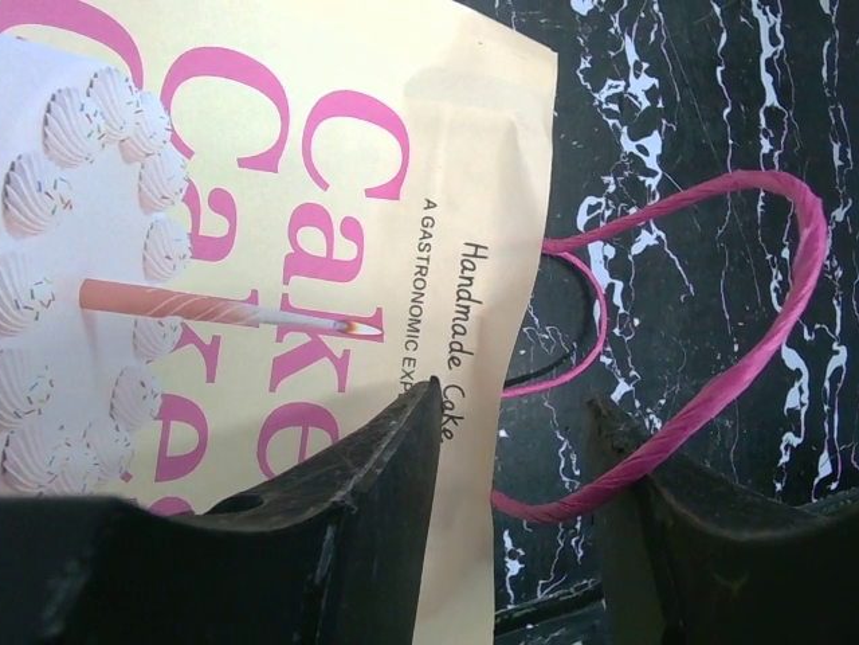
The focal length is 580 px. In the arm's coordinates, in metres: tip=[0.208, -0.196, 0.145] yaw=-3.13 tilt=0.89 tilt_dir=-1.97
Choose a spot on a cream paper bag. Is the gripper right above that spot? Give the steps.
Cream paper bag: at (359, 108)
Going straight down, the gripper lands at: (463, 380)
Offset right in the image ~ -0.030 m
Offset up in the image ~ 0.079 m
Image right, in the arm's axes = (cos(yaw), sin(yaw)) = (cos(-3.13), sin(-3.13)) = (-1.000, -0.012)
Image up, in the arm's axes = (-sin(yaw), cos(yaw)) = (0.012, -1.000)
Move = offset right * image right + offset up * image up = -0.030 * (-1.000, -0.012) + 0.079 * (0.012, -1.000) = (0.031, -0.079) m
New position = tip + move = (0.208, -0.196) + (0.031, -0.079) = (0.239, -0.275) m
Length of the move = sqrt(0.031**2 + (-0.079)**2) = 0.085 m
Lined up (within 0.02 m)? 0.085 >= 0.02, so no
